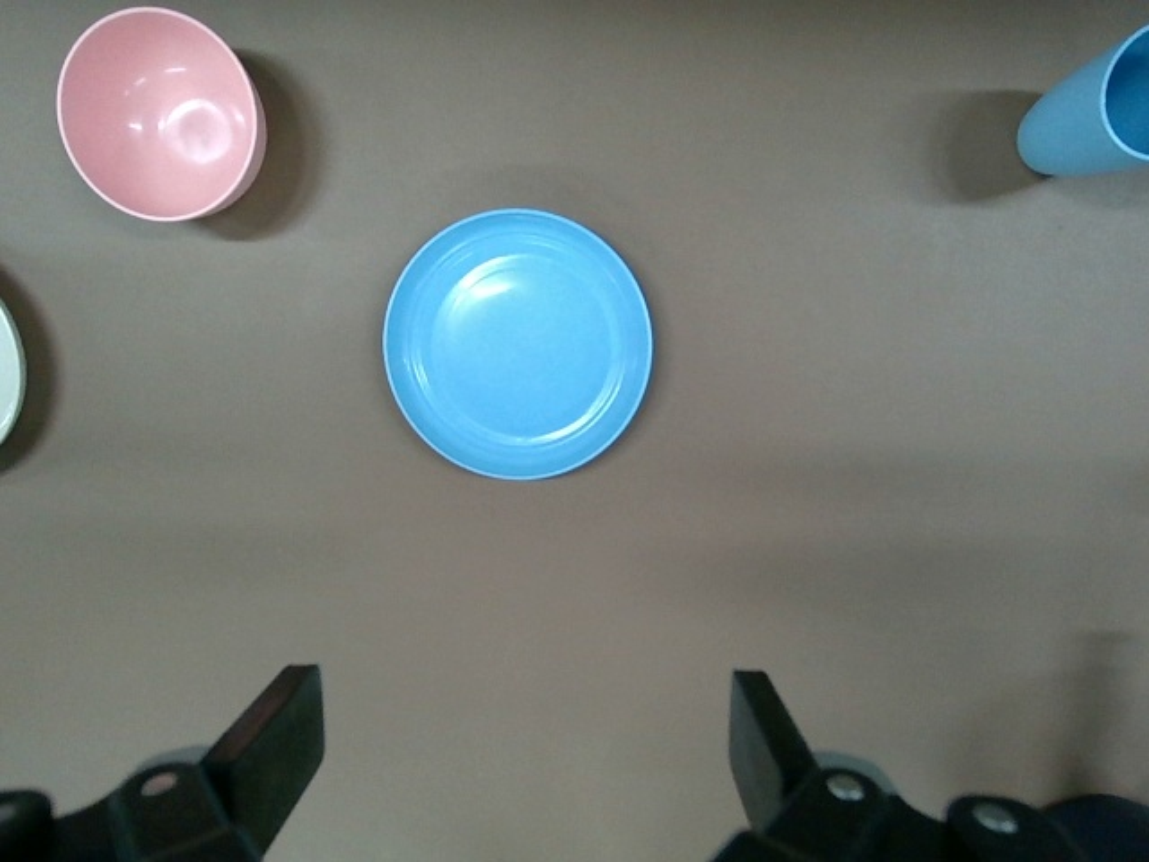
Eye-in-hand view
Prompt: Could you tell me the width of the blue plate?
Response: 200 millimetres

Prompt: Give me the direct distance from the blue plate seen at (516, 327) to the pink dish seen at (157, 103).
Response: 301 millimetres

